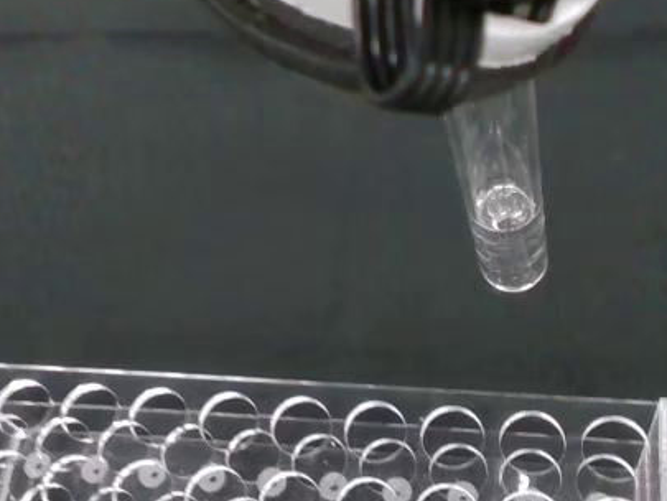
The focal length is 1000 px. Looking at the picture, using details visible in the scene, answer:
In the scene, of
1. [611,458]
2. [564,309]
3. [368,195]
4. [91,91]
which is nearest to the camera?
[611,458]

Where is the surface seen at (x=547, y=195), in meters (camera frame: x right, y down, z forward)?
(0.090, -0.023, 0.427)

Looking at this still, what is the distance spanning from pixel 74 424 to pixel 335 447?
4.07 inches

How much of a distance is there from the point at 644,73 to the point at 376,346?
0.567ft

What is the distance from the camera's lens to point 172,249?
1.457 feet

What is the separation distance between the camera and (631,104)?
44.3 centimetres

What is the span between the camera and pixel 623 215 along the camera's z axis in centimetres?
41.7

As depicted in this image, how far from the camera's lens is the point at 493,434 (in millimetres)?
371

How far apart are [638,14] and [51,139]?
279mm

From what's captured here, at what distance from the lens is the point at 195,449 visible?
15.37 inches

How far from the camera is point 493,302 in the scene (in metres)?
0.41

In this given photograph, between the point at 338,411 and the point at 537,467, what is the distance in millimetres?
76

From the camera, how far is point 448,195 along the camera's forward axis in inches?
17.13

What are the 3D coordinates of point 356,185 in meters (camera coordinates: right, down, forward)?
(0.010, -0.029, 0.445)

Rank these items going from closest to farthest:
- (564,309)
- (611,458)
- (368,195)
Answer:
1. (611,458)
2. (564,309)
3. (368,195)

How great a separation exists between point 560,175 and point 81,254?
213 mm

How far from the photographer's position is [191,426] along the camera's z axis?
368 millimetres

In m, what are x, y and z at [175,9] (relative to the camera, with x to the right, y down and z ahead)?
(-0.080, -0.122, 0.516)

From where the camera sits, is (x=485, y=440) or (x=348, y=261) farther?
(x=348, y=261)

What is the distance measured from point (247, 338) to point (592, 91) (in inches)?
7.35

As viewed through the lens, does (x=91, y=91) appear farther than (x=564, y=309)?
Yes

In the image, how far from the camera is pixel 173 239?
446mm
